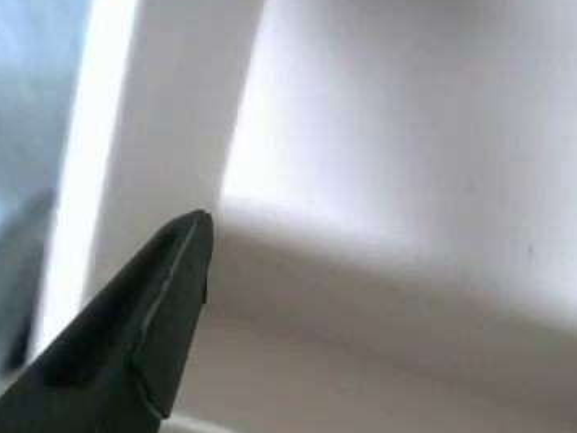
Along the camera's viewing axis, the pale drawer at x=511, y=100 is 32.4 centimetres out.
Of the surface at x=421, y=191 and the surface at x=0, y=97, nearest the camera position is the surface at x=421, y=191.
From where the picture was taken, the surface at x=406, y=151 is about 34.1 centimetres away.
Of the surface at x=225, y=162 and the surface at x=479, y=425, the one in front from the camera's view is the surface at x=479, y=425.
